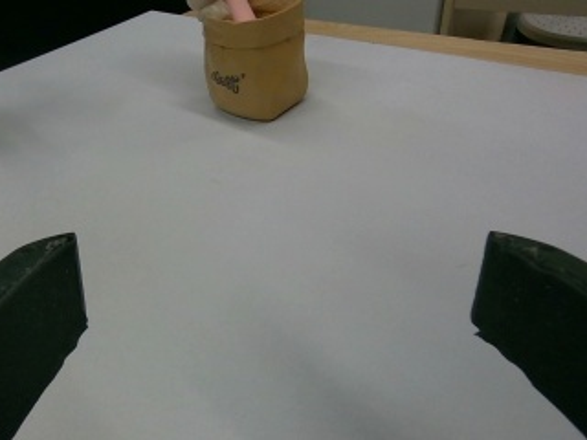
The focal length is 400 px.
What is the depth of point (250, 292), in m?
0.19
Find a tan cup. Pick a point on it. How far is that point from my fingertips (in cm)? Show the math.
Where the fingertips would meet: pixel (272, 242), depth ≈ 11.2 cm
Tan cup: pixel (254, 50), depth ≈ 27.9 cm
Ahead = object depth − fingertip depth = 27.9 − 11.2 = 16.7 cm
Right of the fingertips ≈ 0.0 cm
Down from the fingertips ≈ -12.5 cm
Total distance = √(ahead² + right² + down²) = √(16.7² + 0.0² + (-12.5)²) = 20.9 cm
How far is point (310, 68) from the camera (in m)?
0.38
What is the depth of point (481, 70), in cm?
32.4
